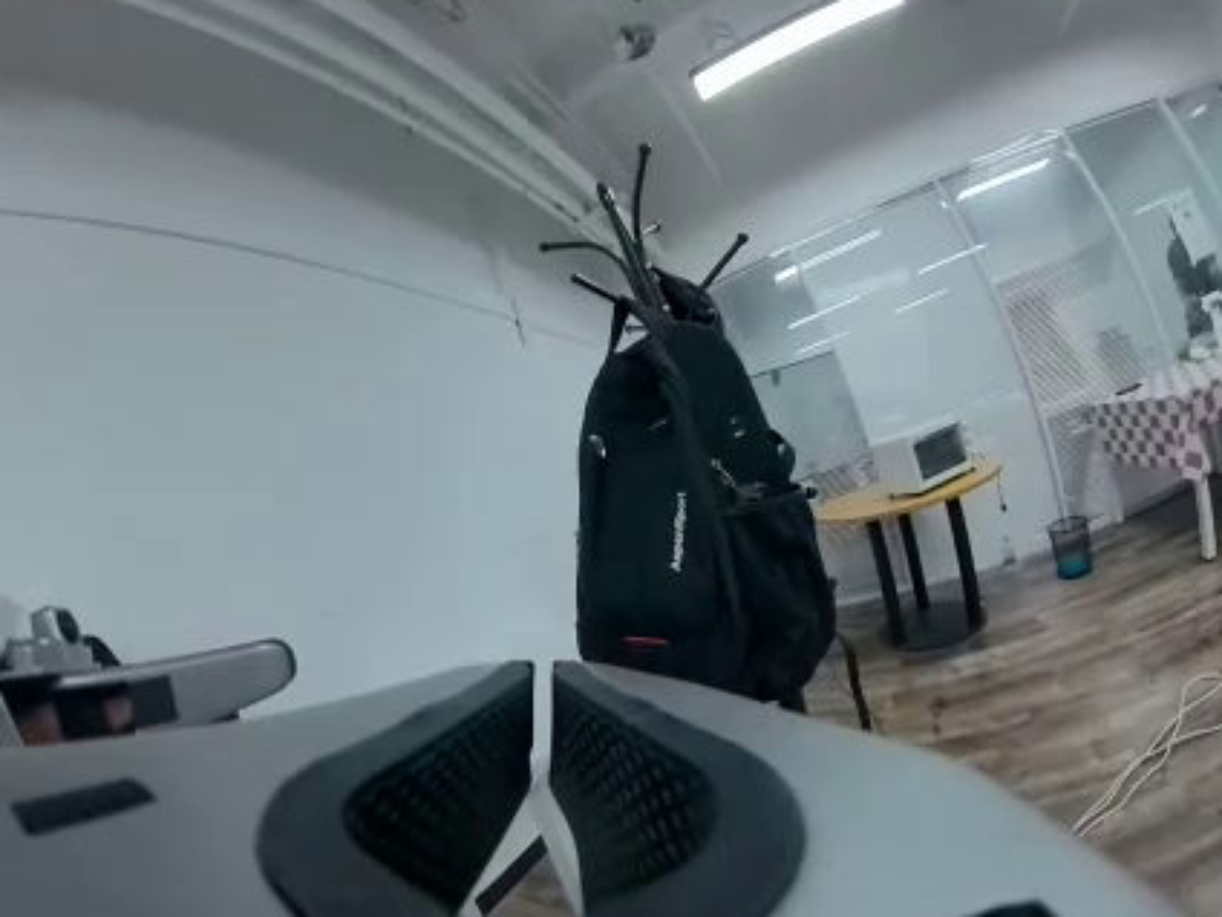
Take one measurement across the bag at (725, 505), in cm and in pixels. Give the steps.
True size: about 30.9 cm
Edges: (579, 502), (807, 507)
Apparent size = sqrt((807 - 579)^2 + (507 - 502)^2) = 228 px
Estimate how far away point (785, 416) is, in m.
3.032
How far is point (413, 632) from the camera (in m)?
1.219
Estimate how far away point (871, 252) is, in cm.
239.5
